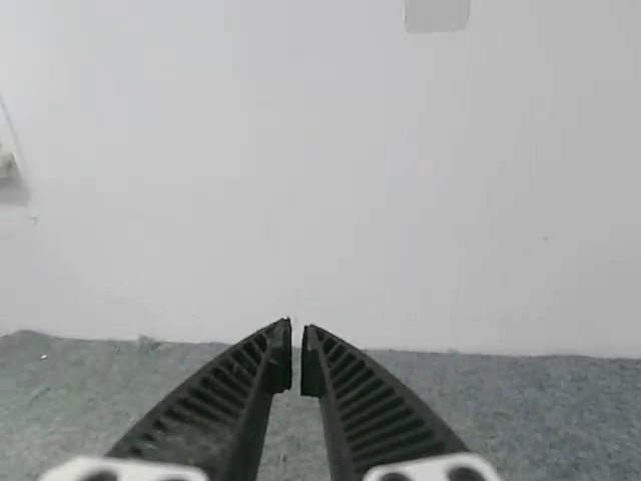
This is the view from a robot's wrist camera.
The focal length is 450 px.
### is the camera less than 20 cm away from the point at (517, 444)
nope

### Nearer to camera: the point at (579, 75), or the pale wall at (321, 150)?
the point at (579, 75)

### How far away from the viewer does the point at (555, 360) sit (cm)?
51.7 cm

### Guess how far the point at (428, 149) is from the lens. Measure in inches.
19.1 in

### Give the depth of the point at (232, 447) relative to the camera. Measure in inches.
3.3 in

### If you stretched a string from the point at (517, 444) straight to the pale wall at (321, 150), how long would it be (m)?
0.354 m

